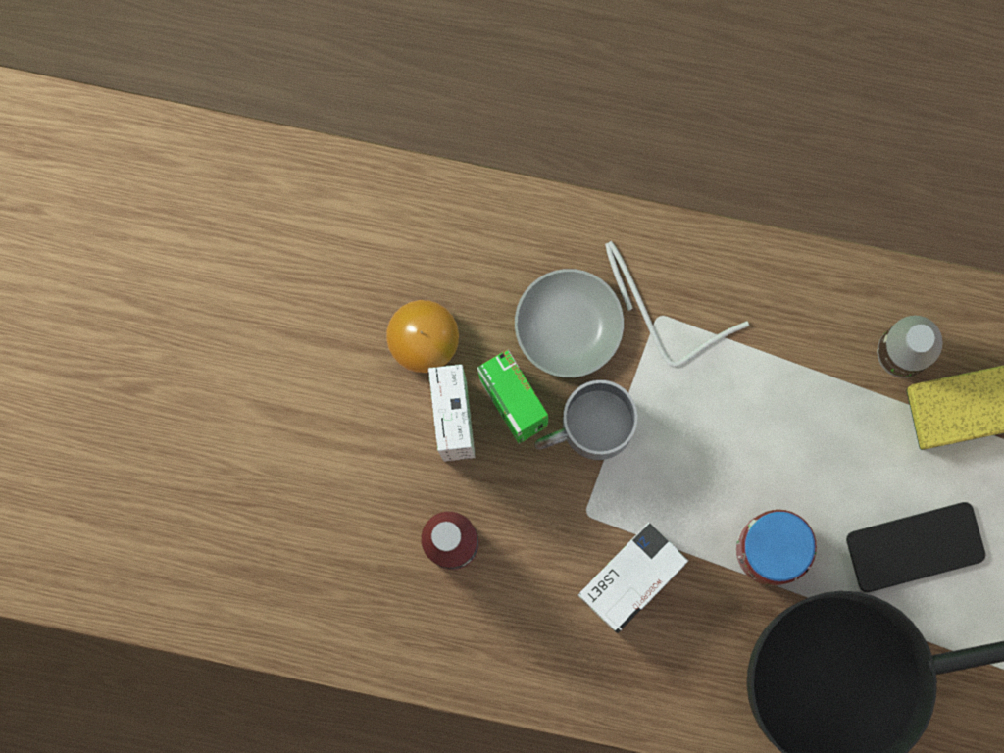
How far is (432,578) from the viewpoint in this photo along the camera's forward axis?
3.39 m

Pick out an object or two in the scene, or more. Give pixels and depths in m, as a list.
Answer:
- pot [848,676]: 3.371 m
- box [632,577]: 3.310 m

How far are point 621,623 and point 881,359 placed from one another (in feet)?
1.37

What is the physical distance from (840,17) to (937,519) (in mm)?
1014

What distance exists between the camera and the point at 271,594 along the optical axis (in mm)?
3393

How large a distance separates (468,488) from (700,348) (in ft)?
1.00

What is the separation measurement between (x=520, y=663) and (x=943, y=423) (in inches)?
21.30

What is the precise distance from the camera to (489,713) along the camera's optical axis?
3378mm

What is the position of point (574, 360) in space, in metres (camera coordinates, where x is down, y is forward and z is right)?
(-0.018, 3.403, 0.081)

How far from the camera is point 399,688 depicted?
338.2 cm

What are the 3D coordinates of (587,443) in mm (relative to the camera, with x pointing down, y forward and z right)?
(75, 3397, 96)

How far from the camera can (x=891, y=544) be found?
3379 millimetres

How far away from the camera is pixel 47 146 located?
3.44 meters

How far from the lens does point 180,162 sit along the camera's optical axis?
3436 millimetres

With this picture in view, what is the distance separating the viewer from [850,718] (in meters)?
3.37

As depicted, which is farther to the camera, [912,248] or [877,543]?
[912,248]

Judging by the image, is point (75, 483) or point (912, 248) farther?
point (912, 248)

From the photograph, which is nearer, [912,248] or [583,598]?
[583,598]
